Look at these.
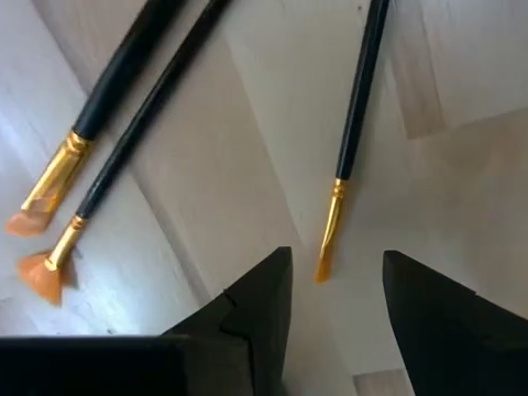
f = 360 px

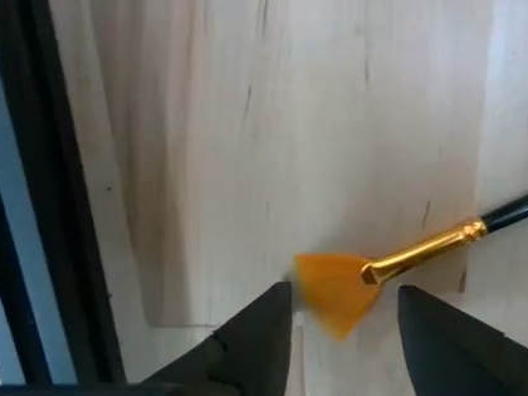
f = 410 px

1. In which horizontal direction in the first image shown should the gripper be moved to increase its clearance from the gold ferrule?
right
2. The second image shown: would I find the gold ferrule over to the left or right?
right
